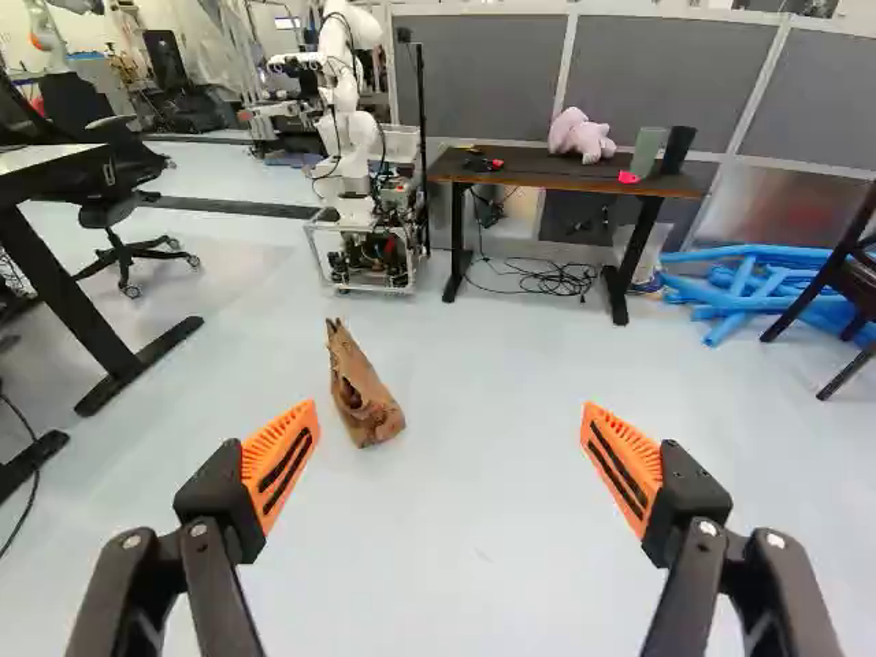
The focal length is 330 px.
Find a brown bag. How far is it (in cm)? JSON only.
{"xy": [366, 411], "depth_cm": 92.5}
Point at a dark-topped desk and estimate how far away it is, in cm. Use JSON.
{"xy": [534, 174], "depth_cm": 134.7}
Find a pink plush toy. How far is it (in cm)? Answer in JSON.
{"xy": [583, 136], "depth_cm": 140.9}
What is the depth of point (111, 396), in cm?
123.0
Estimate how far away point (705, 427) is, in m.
1.148
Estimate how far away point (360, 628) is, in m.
0.746
